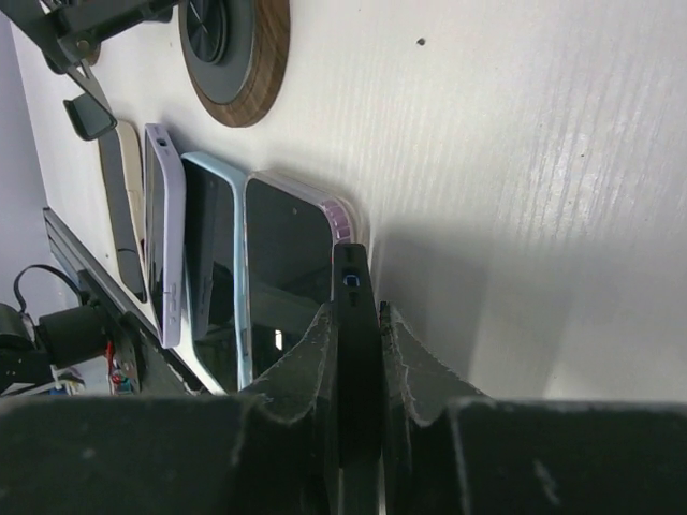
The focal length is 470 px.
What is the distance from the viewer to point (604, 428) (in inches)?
1.26

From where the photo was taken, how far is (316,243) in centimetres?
19.5

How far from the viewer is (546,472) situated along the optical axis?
30 mm

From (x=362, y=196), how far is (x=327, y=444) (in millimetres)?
117

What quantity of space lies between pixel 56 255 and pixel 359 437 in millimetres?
781

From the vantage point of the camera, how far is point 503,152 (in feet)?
0.434

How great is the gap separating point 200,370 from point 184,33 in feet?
0.800

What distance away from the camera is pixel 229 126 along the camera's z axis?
0.789 feet

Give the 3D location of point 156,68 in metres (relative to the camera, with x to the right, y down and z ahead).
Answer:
(-0.119, -0.121, 0.302)

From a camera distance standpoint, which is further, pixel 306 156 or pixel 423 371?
pixel 306 156

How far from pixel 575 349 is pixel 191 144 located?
0.244 m

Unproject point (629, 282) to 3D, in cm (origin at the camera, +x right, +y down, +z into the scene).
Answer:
(7.3, 0.6, 11.3)

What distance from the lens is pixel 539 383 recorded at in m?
0.140

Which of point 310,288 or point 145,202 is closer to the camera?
point 310,288

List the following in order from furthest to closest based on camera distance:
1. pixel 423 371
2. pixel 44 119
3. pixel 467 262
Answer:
pixel 44 119 > pixel 467 262 > pixel 423 371

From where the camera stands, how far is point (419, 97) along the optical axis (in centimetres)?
15.1

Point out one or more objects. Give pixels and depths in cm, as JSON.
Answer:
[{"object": "dark phone", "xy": [286, 258], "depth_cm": 21.6}]

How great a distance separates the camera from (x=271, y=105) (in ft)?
0.706
